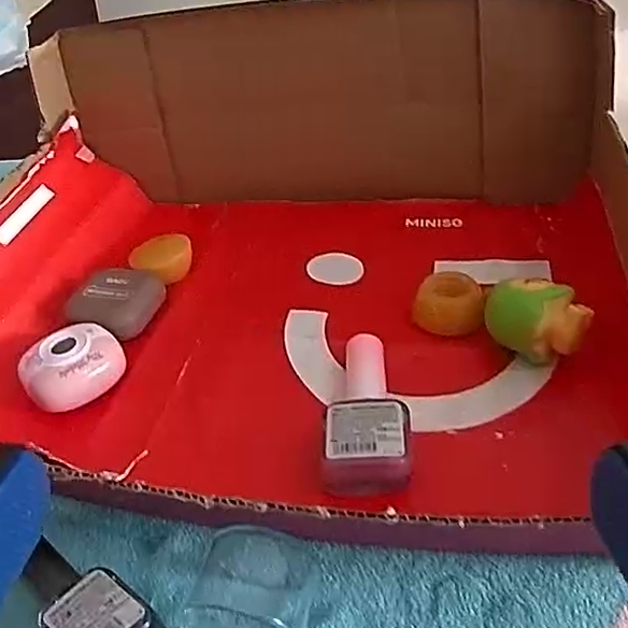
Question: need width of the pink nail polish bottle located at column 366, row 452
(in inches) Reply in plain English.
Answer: Side to side, the width of the pink nail polish bottle located at column 366, row 452 is about 1.3 inches.

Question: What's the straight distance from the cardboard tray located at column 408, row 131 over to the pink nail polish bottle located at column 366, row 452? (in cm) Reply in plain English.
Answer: The vector from the cardboard tray located at column 408, row 131 to the pink nail polish bottle located at column 366, row 452 has a length of 22.9 centimeters.

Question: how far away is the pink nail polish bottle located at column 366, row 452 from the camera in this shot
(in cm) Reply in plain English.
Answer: The pink nail polish bottle located at column 366, row 452 has a depth from the camera of 23.6 centimeters.

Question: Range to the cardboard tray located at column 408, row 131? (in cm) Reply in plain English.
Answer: From the viewpoint of this photo, the cardboard tray located at column 408, row 131 is 40.4 centimeters away.

